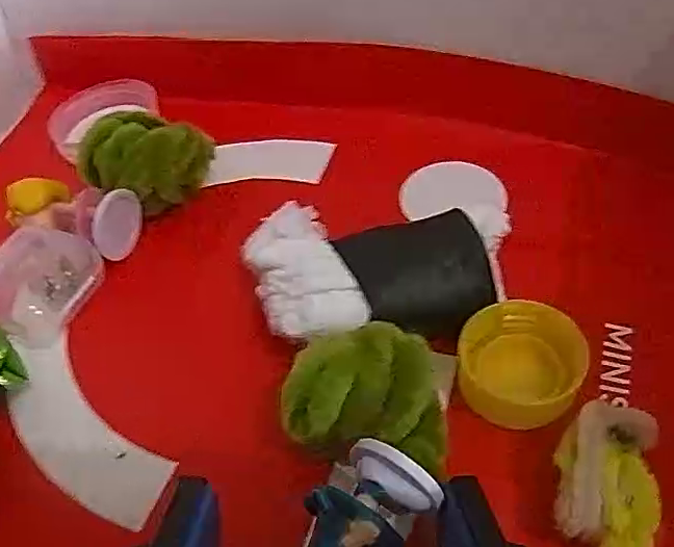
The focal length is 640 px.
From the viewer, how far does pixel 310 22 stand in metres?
0.20

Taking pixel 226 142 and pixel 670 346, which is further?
pixel 226 142

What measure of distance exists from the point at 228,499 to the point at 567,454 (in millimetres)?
73

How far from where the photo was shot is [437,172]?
0.20m

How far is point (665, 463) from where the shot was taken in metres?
0.13

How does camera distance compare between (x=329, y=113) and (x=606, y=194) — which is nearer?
(x=606, y=194)

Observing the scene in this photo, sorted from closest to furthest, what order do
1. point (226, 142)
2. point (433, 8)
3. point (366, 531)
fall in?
point (366, 531), point (433, 8), point (226, 142)

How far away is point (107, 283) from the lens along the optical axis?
17.9 cm

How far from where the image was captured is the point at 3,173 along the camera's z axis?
0.22m

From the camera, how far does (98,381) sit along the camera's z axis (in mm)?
156

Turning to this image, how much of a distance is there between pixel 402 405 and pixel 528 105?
4.68 inches

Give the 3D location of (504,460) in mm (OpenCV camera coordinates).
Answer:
(37, 41, 134)

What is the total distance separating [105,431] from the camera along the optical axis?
14.6 centimetres

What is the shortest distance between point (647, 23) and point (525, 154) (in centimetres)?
6.0

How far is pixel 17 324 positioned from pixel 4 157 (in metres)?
0.10

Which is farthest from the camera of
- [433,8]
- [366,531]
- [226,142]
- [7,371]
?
[226,142]

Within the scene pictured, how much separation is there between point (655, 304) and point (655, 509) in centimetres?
6.8

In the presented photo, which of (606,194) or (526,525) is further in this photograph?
(606,194)

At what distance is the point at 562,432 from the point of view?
137 millimetres

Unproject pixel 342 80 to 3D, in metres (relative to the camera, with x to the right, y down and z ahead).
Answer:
(0.002, -0.066, 0.212)

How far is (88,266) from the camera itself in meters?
0.17

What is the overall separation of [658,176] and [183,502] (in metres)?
0.17

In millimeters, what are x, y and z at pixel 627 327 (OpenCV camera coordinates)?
(76, 13, 157)
